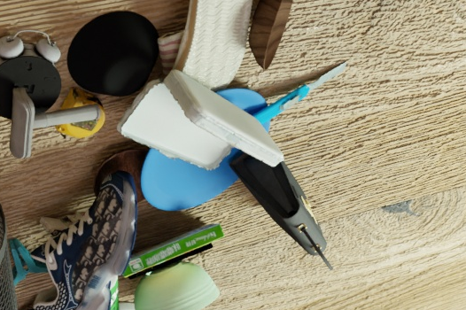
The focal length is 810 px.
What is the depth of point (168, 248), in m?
1.282
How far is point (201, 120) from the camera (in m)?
1.018
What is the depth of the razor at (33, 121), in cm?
101.5
